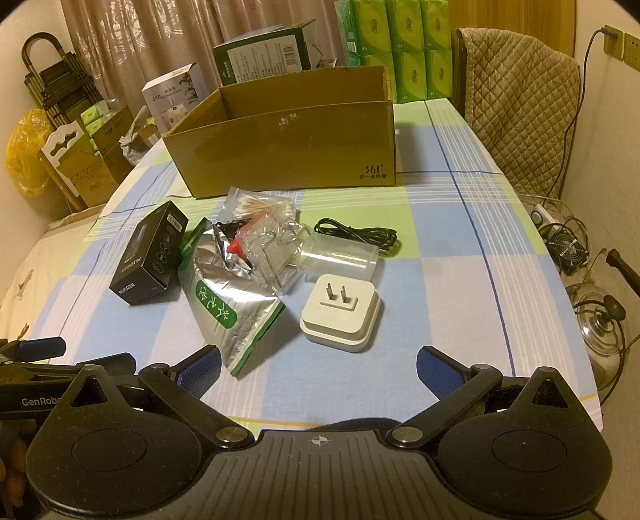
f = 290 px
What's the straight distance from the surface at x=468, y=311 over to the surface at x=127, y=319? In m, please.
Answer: 0.399 meters
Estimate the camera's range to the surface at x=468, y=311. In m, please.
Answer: 0.262 meters
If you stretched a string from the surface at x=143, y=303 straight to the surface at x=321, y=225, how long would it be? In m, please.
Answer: 0.253 meters
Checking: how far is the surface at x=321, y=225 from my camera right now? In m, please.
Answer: 0.364 meters
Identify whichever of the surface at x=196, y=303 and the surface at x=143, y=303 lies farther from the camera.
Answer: the surface at x=143, y=303
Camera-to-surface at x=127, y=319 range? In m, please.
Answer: 0.329 meters
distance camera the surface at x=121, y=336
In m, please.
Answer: 0.313 meters
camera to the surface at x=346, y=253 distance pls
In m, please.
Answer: 0.300 meters
